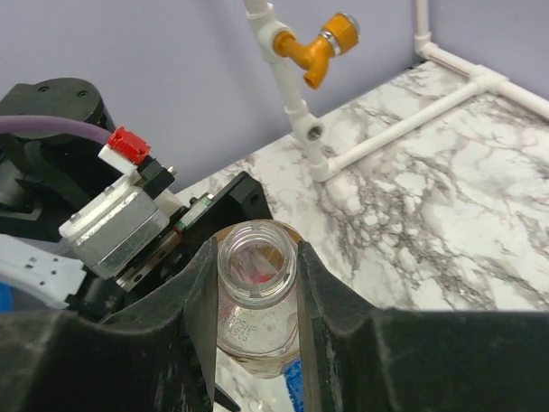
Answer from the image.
Prompt: Tell me how far into the scene the surface at (269,84) sits, measured from the camera.
Response: 72.2 cm

Prompt: I'd like the distance from the camera to the surface at (123,61).
Response: 59.5 cm

Prompt: what is distance of the surface at (8,216) to the camera
Response: 25.8 cm

Prompt: What is the direct line distance between the surface at (123,61) and the surface at (8,216)?
Response: 42.5 cm

Prompt: Please report the distance between the lens and the surface at (321,116).
Response: 82.1 cm

Prompt: Need the farther of the surface at (313,23) and the surface at (4,124) from the camera.
Response: the surface at (313,23)

Prompt: does the camera sit more than 9.1 cm from the surface at (74,150)
Response: yes

